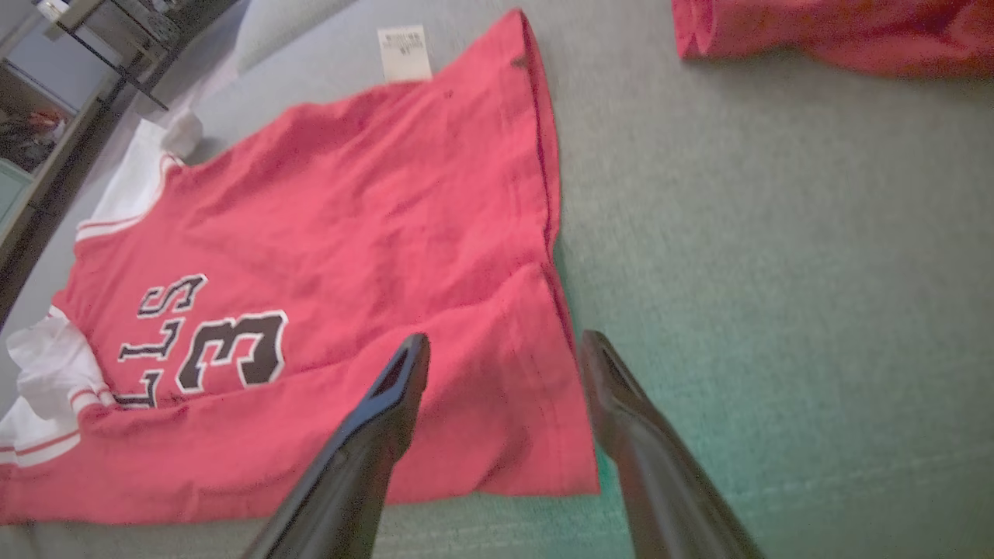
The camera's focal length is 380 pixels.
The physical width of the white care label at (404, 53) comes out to 0.027 m.
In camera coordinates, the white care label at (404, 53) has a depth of 0.223 m.
